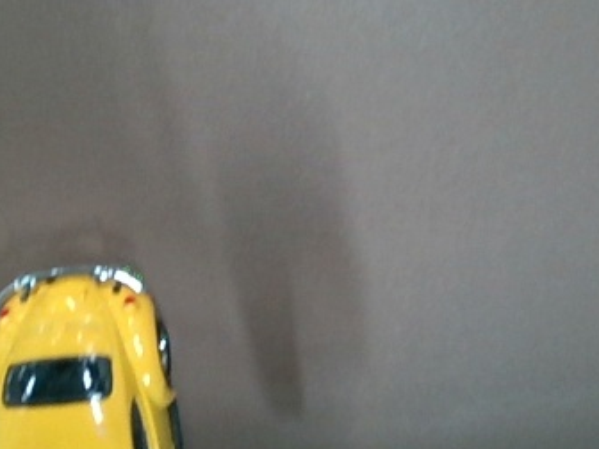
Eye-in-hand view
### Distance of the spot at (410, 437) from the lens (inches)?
Roughly 7.6 inches from the viewpoint.

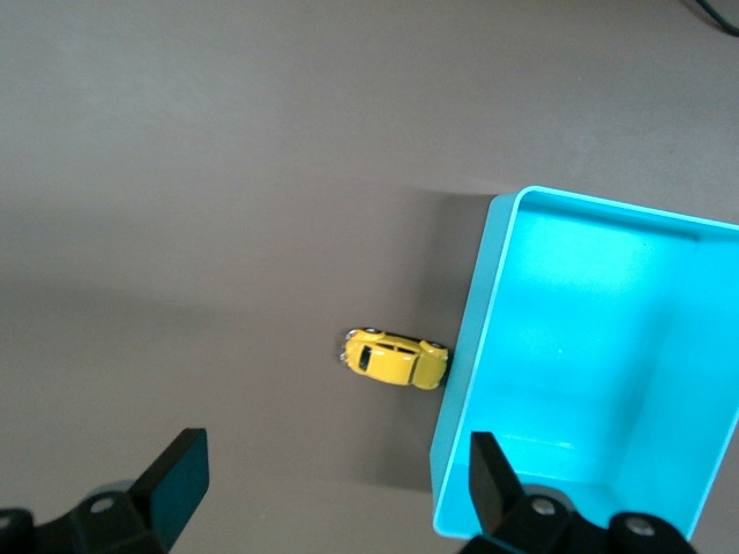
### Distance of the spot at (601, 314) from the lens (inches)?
Roughly 18.5 inches from the viewpoint.

